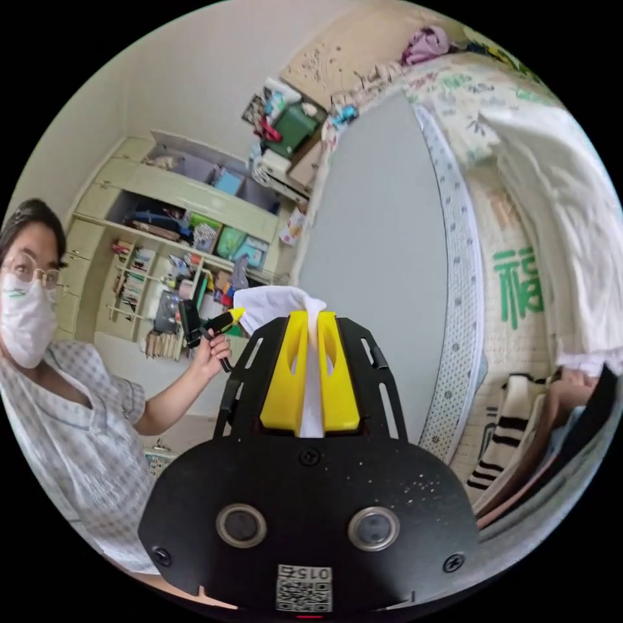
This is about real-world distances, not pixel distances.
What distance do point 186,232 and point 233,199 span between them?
2.106 ft

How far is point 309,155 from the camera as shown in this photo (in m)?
1.126

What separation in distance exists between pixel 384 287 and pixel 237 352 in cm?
182.0

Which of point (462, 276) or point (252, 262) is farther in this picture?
point (252, 262)

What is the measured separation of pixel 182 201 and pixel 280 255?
4.213 ft

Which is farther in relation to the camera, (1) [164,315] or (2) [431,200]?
(1) [164,315]

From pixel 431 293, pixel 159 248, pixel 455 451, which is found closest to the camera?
pixel 455 451

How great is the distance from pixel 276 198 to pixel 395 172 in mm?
2206

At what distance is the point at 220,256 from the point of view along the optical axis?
6.018 feet

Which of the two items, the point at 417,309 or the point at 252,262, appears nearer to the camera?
the point at 417,309

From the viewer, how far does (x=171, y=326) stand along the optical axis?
1.748m

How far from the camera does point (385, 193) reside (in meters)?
0.405

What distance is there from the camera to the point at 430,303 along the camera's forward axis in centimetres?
27.7

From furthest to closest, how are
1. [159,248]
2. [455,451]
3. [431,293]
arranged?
[159,248] > [431,293] > [455,451]

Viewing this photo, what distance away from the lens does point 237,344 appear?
6.278ft

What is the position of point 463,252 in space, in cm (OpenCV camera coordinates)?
(25.2, -11.1, 23.6)

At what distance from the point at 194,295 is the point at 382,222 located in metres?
1.977

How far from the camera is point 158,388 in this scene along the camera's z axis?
1.753m

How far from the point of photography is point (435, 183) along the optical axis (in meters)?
0.280

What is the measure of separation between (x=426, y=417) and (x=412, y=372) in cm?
7.9

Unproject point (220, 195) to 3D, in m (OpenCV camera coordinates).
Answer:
(-1.022, -1.357, 1.600)

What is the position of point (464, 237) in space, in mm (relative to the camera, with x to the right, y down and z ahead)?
(261, -139, 233)

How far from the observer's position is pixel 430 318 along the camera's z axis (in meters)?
0.271
